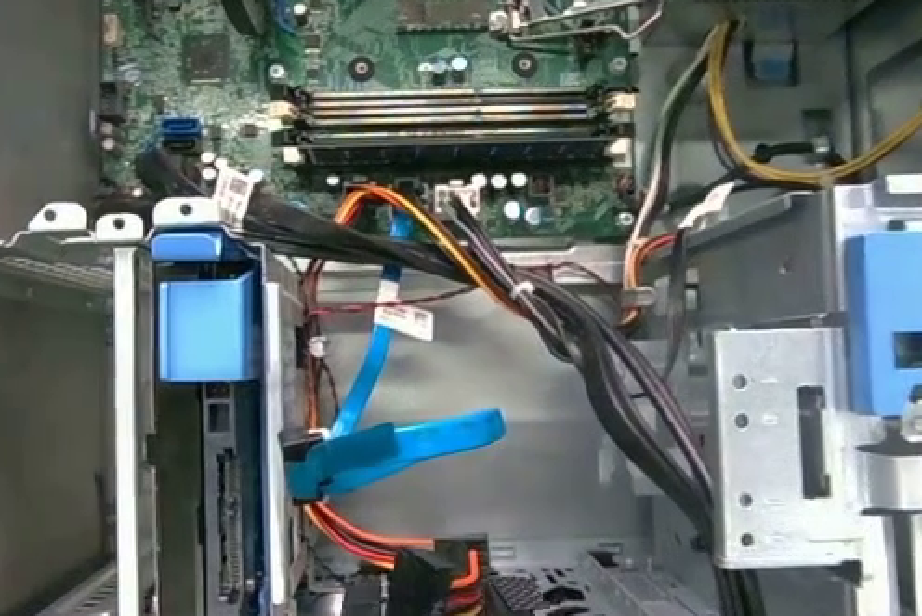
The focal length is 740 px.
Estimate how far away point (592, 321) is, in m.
0.265
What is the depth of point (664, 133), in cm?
33.2
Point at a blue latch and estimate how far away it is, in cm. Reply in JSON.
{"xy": [445, 438], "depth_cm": 21.6}
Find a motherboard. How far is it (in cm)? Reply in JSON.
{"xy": [316, 34], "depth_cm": 33.8}
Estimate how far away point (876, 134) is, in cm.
33.0
